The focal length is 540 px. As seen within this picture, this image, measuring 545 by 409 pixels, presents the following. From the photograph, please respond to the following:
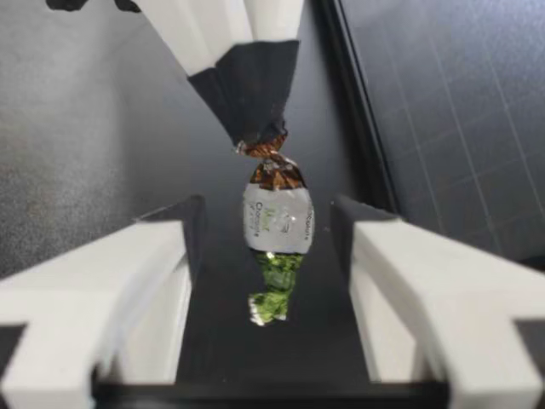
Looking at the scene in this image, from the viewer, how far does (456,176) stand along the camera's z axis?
1.935 ft

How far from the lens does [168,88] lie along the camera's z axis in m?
0.416

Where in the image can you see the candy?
(278,217)

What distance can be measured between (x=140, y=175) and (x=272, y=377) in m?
0.171

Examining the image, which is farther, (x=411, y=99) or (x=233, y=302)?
(x=411, y=99)

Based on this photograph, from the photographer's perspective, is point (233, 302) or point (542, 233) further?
point (542, 233)

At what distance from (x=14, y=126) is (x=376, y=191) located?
357mm

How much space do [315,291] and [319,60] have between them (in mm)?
257

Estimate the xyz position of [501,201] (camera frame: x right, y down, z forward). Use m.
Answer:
(0.243, -0.011, 0.568)

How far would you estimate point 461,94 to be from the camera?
57.9 cm

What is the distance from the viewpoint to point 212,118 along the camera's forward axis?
43.7 centimetres

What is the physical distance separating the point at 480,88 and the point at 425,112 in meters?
0.061

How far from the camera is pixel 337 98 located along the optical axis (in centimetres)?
57.1

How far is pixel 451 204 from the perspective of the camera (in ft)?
1.949

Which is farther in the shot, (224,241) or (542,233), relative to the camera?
(542,233)

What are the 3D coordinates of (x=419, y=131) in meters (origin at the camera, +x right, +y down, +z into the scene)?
(0.166, -0.090, 0.605)

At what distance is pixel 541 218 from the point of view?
1.810 feet

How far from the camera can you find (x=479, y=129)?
0.574 m
